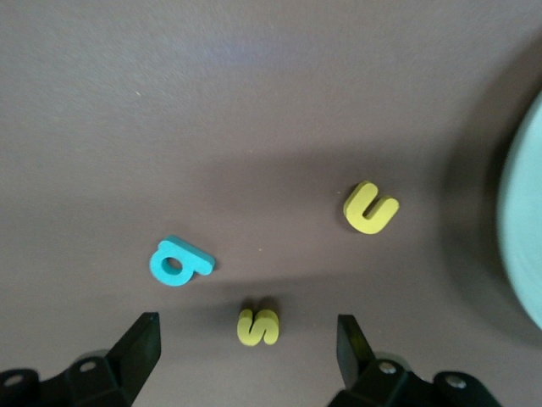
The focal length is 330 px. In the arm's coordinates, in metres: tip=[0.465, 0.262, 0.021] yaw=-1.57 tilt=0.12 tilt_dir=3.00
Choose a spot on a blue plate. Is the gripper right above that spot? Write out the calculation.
Blue plate: at (520, 190)
Where the gripper would land: (254, 295)
Gap right in the image ≈ 0.127 m
Gap up in the image ≈ 0.066 m
Image right, in the arm's axes = (cos(yaw), sin(yaw)) = (cos(-1.57), sin(-1.57)) = (0.001, -1.000)
Image up, in the arm's axes = (-sin(yaw), cos(yaw)) = (1.000, 0.001)
Move = gap right × image right + gap up × image up = 0.127 × (0.001, -1.000) + 0.066 × (1.000, 0.001) = (0.066, -0.127) m
New position = tip + move = (0.465, 0.262) + (0.066, -0.127) = (0.531, 0.135) m
Length of the move = √(0.066² + (-0.127)²) = 0.143 m
Lined up (within 0.02 m)? 0.143 ≥ 0.02, so no
